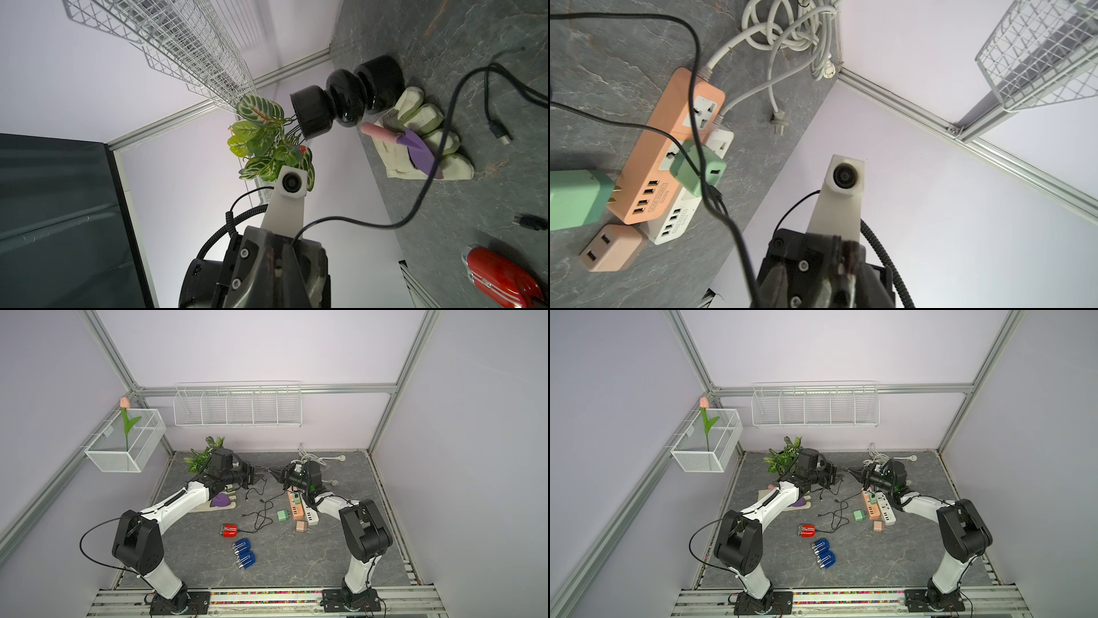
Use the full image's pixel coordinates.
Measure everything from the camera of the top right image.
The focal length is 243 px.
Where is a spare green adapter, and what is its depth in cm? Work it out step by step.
Pixel: (565, 199)
Edge pixels: (561, 170), (569, 228)
Size in pixels = sqrt((569 - 561)^2 + (228 - 170)^2) = 59 px
Physical size ≈ 4.6 cm
Depth = focal length * physical size / size in pixels = 243 * 4.6 / 59 = 18.9 cm
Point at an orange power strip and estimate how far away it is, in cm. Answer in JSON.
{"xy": [647, 168], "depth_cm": 24.3}
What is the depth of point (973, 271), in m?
0.639
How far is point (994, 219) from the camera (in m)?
0.659
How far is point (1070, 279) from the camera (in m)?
0.614
